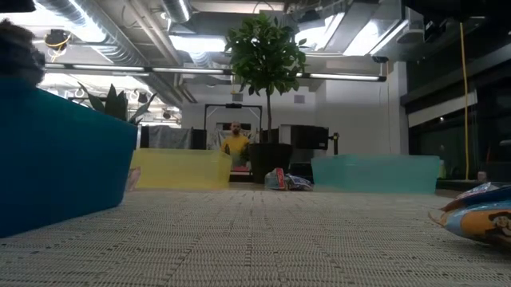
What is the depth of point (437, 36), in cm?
46.5
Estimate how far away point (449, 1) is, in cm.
38.3
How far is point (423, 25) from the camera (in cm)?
49.3
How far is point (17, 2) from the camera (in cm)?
22.4
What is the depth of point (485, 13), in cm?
40.3
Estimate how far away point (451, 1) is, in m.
0.381
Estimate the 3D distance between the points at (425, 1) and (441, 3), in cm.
2.2
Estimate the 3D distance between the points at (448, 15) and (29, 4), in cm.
56.7
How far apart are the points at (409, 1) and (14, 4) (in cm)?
50.3
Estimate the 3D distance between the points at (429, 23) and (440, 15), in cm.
7.5
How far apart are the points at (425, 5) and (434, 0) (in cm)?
2.4
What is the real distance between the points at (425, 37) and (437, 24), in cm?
5.2
